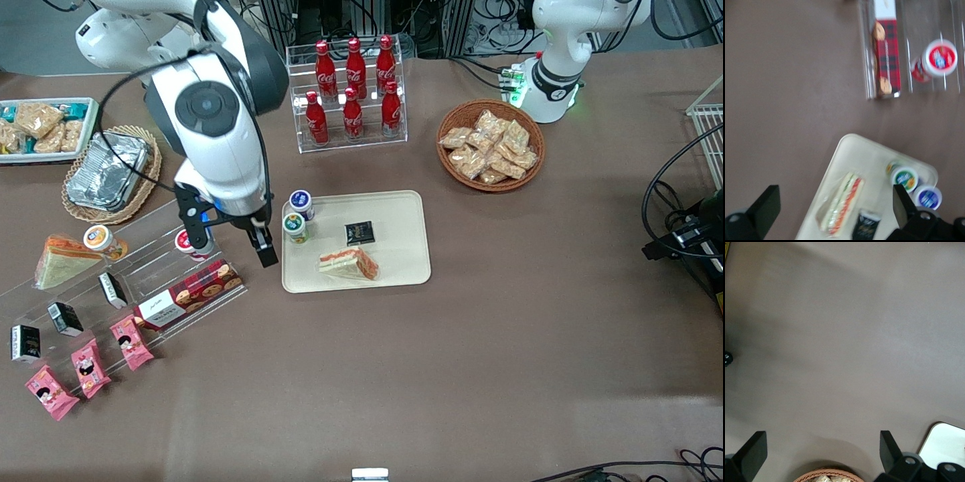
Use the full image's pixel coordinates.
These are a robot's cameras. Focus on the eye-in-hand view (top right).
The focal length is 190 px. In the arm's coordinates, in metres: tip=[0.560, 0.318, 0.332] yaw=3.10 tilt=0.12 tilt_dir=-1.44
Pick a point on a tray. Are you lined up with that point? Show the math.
Tray: at (838, 160)
Spot straight below the gripper: (850, 139)
Gap right in the image ≈ -0.032 m
Gap up in the image ≈ -0.053 m
Image right, in the arm's axes = (cos(yaw), sin(yaw)) = (cos(3.10), sin(3.10)) = (-0.999, 0.042)
Image up, in the arm's axes = (-sin(yaw), cos(yaw)) = (-0.042, -0.999)
Move = gap right * image right + gap up * image up = -0.032 * (-0.999, 0.042) + (-0.053) * (-0.042, -0.999) = (0.034, 0.052) m
Target = tip + move = (0.560, 0.318) + (0.034, 0.052) = (0.594, 0.370) m
Distance to move = sqrt(0.034^2 + 0.052^2) = 0.062 m
Lined up (within 0.02 m)? 0.062 >= 0.02, so no
